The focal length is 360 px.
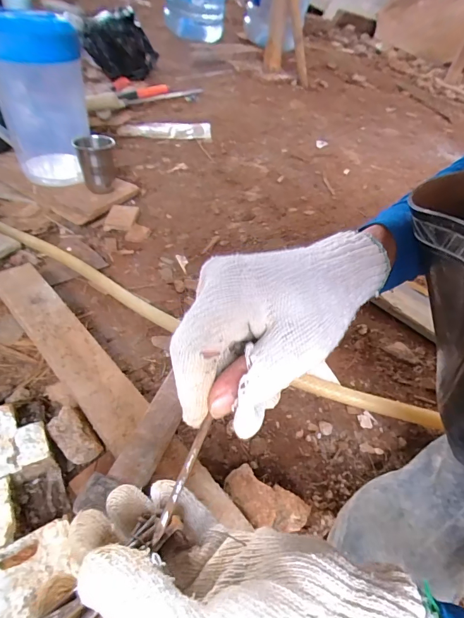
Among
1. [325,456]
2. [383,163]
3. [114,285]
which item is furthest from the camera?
[383,163]

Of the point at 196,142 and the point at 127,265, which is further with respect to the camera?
the point at 196,142

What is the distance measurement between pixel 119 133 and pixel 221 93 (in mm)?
436

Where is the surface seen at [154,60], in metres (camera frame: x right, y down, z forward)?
(-0.284, -0.912, 1.308)

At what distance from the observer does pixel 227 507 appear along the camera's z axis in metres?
0.32

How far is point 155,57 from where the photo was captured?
1.31 meters

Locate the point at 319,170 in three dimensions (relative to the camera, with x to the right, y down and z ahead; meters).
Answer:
(0.208, -0.329, 0.849)

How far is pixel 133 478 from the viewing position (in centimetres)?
31.9

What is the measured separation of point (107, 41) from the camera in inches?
48.67

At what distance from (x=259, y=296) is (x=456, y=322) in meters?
0.15

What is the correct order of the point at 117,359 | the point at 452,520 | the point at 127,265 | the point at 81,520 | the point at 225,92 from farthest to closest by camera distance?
the point at 225,92 > the point at 127,265 > the point at 117,359 > the point at 452,520 > the point at 81,520

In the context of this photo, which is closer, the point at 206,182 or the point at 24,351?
the point at 24,351

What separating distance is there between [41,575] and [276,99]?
1.26 meters

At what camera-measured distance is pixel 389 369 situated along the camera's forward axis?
488mm

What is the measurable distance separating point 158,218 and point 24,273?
0.890 feet

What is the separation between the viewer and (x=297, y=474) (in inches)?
15.11

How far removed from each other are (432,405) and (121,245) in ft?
1.80

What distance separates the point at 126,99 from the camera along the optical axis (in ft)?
3.53

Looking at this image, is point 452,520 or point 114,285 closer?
point 452,520

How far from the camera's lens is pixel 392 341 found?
20.27 inches

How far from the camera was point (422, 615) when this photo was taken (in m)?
0.15

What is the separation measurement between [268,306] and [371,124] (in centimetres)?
110.4

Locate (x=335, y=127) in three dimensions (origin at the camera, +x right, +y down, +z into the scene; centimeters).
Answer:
(30.0, -52.4, 103.0)
